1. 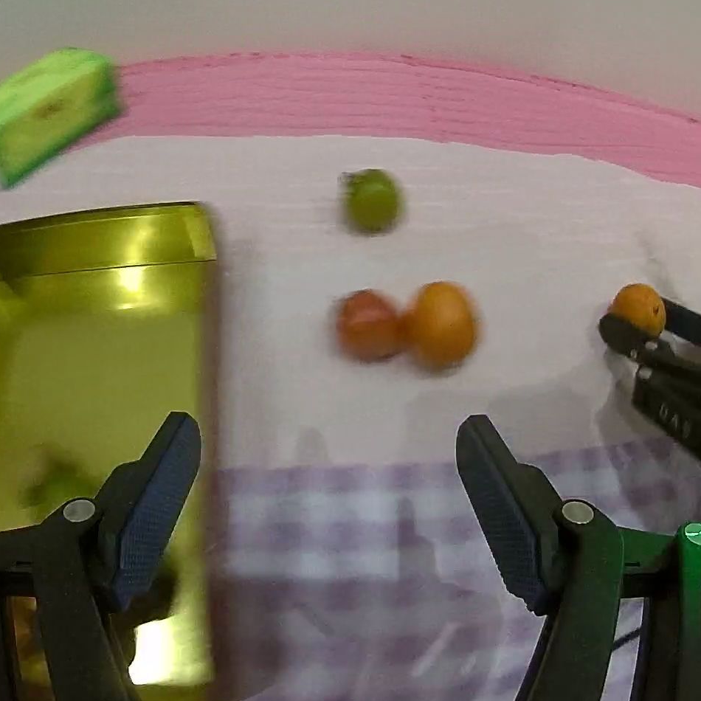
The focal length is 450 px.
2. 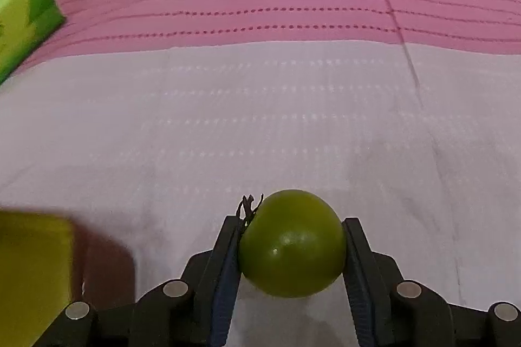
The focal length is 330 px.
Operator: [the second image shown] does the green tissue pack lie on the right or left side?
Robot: Left
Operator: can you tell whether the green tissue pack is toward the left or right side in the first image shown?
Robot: Left
